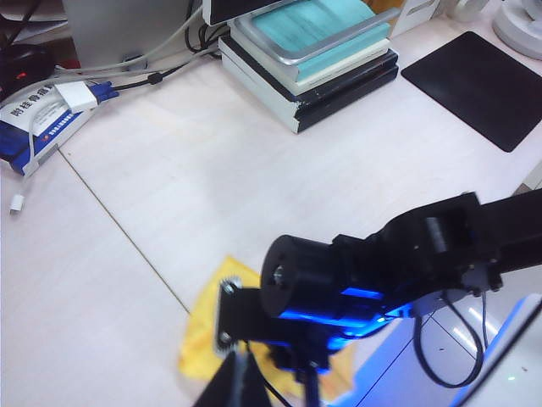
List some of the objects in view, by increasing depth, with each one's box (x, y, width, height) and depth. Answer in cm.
white cable: [10, 96, 54, 119]; 49.2 cm
black computer mouse: [0, 44, 55, 57]; 55.5 cm
white cable: [0, 47, 218, 62]; 57.1 cm
white book: [230, 25, 160, 70]; 63.4 cm
white cable: [66, 6, 136, 68]; 64.4 cm
black book: [220, 36, 178, 96]; 64.4 cm
black mouse pad: [401, 31, 141, 121]; 81.8 cm

